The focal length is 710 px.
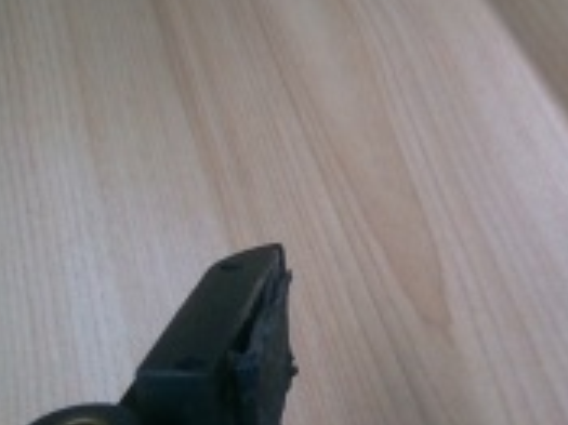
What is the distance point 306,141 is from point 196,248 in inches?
1.55

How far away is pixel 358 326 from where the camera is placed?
153mm

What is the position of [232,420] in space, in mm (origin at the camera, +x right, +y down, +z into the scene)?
(-5, 21, 72)

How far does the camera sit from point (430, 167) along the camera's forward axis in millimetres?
172

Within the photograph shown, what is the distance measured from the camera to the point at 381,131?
181mm

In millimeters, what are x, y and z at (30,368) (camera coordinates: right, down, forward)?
(-55, 35, 165)

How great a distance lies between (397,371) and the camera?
146 mm

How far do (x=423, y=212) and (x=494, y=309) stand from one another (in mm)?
30

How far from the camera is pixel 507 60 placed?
7.35 inches

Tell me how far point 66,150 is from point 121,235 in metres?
0.03

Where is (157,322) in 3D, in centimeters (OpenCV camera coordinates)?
(-2.8, 2.5, 16.4)

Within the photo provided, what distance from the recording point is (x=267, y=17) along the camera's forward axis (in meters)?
0.21

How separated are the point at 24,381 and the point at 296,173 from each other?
0.08m

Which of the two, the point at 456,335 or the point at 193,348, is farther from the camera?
the point at 456,335

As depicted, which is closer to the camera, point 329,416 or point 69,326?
point 329,416

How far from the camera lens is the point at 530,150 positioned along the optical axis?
16.9 cm

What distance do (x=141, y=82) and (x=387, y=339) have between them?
10.5 cm

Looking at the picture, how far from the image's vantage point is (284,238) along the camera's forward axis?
0.17 meters

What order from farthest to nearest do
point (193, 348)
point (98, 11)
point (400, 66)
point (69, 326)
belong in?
1. point (98, 11)
2. point (400, 66)
3. point (69, 326)
4. point (193, 348)

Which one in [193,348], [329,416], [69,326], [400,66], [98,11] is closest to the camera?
[193,348]

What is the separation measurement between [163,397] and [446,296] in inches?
3.79

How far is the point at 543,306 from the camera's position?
146mm

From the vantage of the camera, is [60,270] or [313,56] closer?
[60,270]
